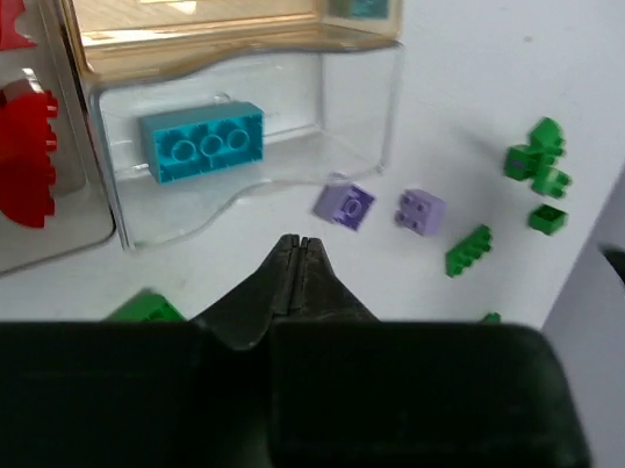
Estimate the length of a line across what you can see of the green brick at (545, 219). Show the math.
Real span ≈ 3.9 cm
Opposite edges: (531, 213), (562, 226)
Span in the image = √((562 - 531)² + (226 - 213)²) = 34 px
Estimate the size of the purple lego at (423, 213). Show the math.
Real span ≈ 4.0 cm
Opposite edges: (399, 202), (441, 221)
Span in the image = √((441 - 399)² + (221 - 202)²) = 46 px
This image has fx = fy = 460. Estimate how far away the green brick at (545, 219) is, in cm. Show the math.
Distance from the camera = focal length · real span / span in the image = 460 · 3.9 / 34 = 52.8 cm
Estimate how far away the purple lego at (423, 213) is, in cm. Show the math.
Distance from the camera = focal length · real span / span in the image = 460 · 4.0 / 46 = 40.0 cm
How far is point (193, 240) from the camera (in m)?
0.299
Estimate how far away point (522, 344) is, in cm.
3.3
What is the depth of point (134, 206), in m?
0.266
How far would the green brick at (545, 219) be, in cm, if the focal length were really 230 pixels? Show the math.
Distance from the camera = focal length · real span / span in the image = 230 · 3.9 / 34 = 26.4 cm
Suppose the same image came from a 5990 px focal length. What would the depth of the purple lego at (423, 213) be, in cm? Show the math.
Distance from the camera = focal length · real span / span in the image = 5990 · 4.0 / 46 = 520.9 cm
